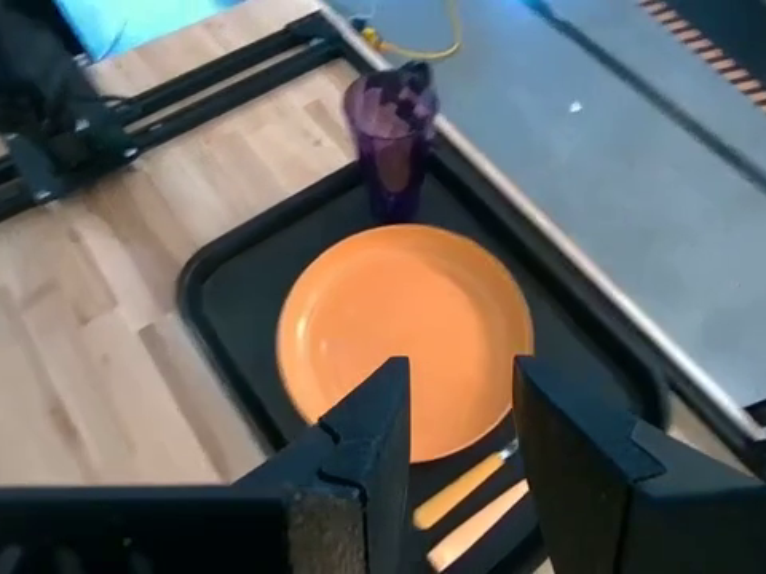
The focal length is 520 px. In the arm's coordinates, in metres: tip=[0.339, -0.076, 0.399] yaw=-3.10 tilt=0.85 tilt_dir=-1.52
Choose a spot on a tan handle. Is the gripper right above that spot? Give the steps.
Tan handle: at (431, 511)
Going straight down, the gripper lands at: (433, 519)
Error right in the picture ≈ -0.001 m
Error up in the picture ≈ 0.008 m
Picture right, in the arm's axes = (cos(yaw), sin(yaw)) = (cos(-3.10), sin(-3.10)) = (-0.999, -0.042)
Picture up, in the arm's axes = (-sin(yaw), cos(yaw)) = (0.042, -0.999)
Move = error right × picture right + error up × picture up = -0.001 × (-0.999, -0.042) + 0.008 × (0.042, -0.999) = (0.001, -0.008) m
Target = tip + move = (0.339, -0.076) + (0.001, -0.008) = (0.340, -0.084) m
Distance to move = √(0.001² + (-0.008)²) = 0.008 m
Lined up (within 0.02 m)? 0.008 < 0.02, so yes
